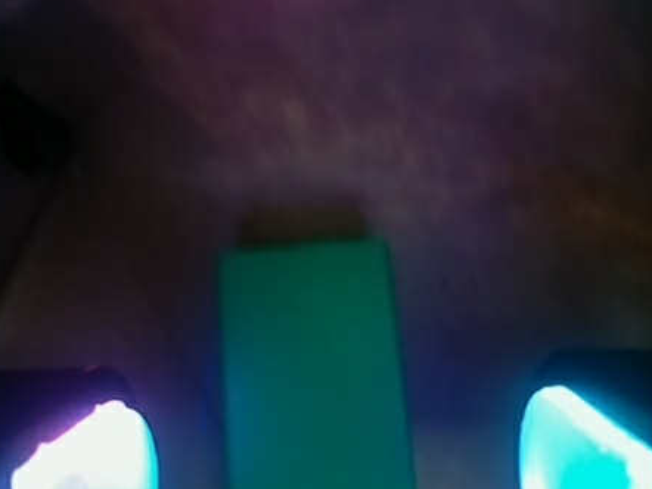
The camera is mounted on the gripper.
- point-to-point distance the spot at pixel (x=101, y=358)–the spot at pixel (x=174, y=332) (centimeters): 1.6
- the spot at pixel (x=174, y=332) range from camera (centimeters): 9.9
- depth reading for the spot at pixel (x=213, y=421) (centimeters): 9.7
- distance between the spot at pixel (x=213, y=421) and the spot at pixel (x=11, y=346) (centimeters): 4.4
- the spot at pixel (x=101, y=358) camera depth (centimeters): 9.7
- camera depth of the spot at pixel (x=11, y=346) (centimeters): 9.5
